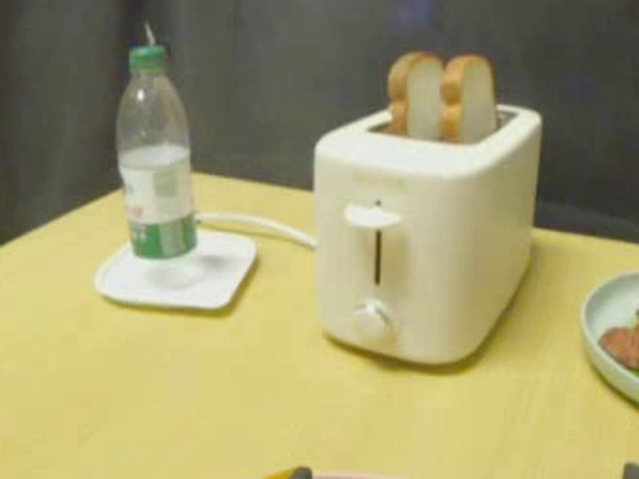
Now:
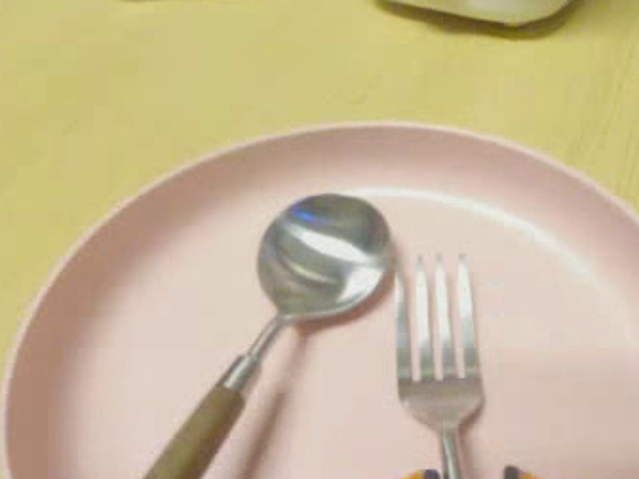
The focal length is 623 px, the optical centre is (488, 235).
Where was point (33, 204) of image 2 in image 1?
out of view
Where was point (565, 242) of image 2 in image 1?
out of view
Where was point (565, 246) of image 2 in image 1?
out of view
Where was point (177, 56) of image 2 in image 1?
[168, 377]
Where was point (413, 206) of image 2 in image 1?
out of view
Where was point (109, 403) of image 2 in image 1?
out of view
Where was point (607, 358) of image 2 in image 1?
out of view
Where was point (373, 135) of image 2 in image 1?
out of view
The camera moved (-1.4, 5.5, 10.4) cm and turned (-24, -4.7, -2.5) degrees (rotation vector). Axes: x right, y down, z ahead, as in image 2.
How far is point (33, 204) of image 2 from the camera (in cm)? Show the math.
Same point in image 1: out of view, so can't triangulate
Depth by eye ≈ 23.3 cm
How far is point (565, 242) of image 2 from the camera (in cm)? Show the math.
Same point in image 1: out of view, so can't triangulate
Depth by eye ≈ 21.6 cm
